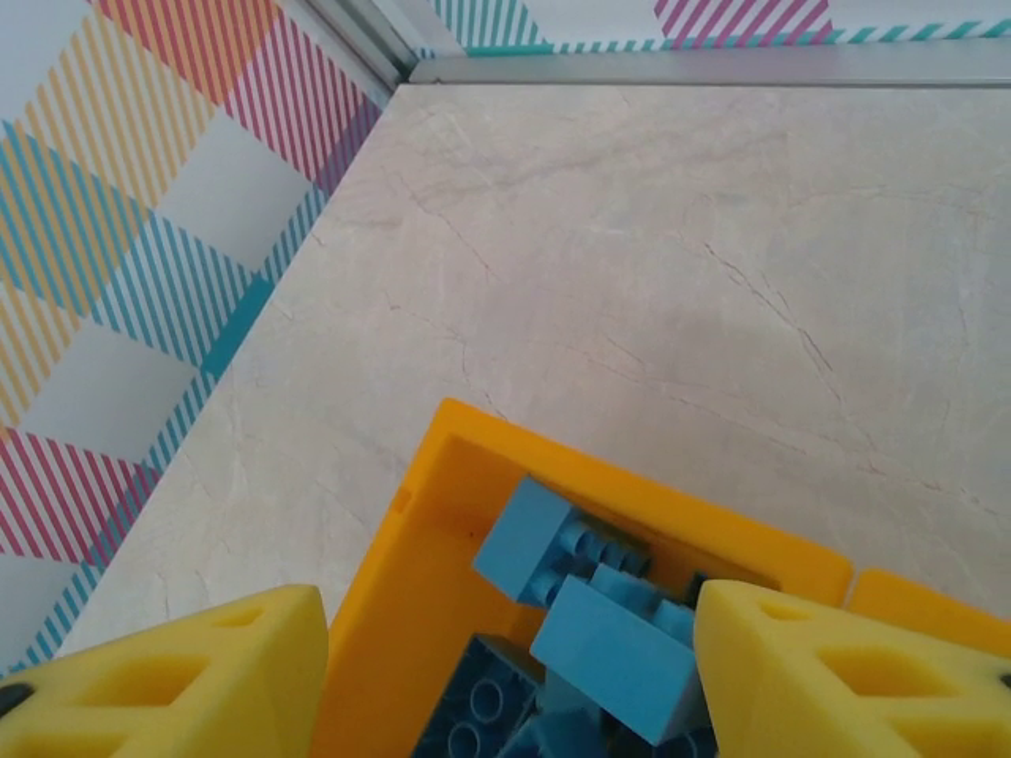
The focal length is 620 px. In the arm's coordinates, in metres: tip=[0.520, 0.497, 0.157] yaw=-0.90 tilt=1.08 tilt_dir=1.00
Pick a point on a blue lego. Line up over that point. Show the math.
Blue lego: pixel (542, 540)
Spot straight below the gripper: (730, 679)
Error right in the image ≈ -0.029 m
Error up in the image ≈ 0.032 m
Image right, in the arm's axes = (cos(yaw), sin(yaw)) = (cos(-0.90), sin(-0.90)) = (0.622, -0.783)
Image up, in the arm's axes = (-sin(yaw), cos(yaw)) = (0.783, 0.622)
Move = error right * image right + error up * image up = -0.029 * (0.622, -0.783) + 0.032 * (0.783, 0.622) = (0.007, 0.043) m
Target = tip + move = (0.520, 0.497) + (0.007, 0.043) = (0.527, 0.540) m
Length of the move = sqrt(0.007^2 + 0.043^2) = 0.044 m
Lined up before moving (within 0.02 m)? 0.044 >= 0.02, so no
